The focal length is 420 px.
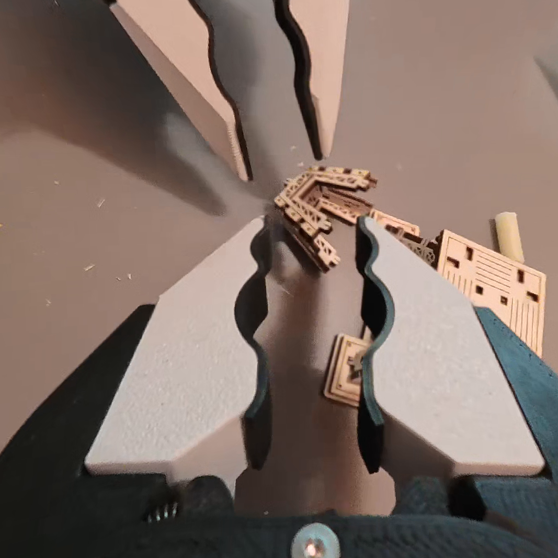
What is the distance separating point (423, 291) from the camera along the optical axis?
0.095m

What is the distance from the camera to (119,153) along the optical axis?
173 mm

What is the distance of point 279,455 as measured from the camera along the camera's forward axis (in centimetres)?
15.4

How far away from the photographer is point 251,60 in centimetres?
19.8

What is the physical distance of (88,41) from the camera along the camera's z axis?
0.183 metres

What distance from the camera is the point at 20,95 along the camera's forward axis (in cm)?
17.1

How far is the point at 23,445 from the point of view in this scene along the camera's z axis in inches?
2.77

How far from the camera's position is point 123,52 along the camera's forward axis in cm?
18.5

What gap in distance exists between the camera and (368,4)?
8.85 inches
